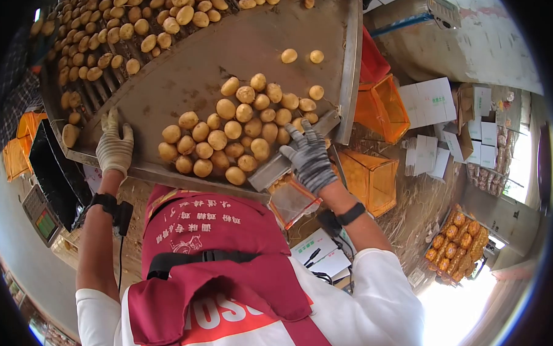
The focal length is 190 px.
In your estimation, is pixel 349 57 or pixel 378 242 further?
pixel 349 57

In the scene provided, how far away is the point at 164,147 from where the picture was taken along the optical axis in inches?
13.91

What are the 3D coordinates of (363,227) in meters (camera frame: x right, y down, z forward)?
(0.180, 0.112, 0.346)

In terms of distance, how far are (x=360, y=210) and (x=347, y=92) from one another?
1.035 ft

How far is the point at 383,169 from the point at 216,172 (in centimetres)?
91.3

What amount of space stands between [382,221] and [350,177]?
0.94 meters

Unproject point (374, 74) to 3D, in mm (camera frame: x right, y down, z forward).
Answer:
(479, -471, 722)

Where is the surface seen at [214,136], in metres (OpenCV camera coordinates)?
(-0.130, -0.076, 0.377)

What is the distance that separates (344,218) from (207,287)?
0.30 meters

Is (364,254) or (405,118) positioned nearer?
(364,254)

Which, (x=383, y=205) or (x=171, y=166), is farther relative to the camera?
(x=383, y=205)

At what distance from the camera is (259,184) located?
1.428 feet

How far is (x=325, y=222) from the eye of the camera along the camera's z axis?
0.41 m

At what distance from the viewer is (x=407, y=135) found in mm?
1491

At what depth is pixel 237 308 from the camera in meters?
0.15

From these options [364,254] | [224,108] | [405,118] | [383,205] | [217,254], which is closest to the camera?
[217,254]

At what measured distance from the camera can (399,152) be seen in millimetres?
1529

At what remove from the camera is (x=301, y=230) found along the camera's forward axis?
147.0cm

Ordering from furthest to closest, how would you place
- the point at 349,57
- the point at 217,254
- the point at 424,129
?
the point at 424,129 → the point at 349,57 → the point at 217,254

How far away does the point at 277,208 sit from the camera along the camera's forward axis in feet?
2.51

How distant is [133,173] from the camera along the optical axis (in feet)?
1.10

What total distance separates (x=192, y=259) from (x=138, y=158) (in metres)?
0.30

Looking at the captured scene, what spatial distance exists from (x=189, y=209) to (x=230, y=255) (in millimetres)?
101
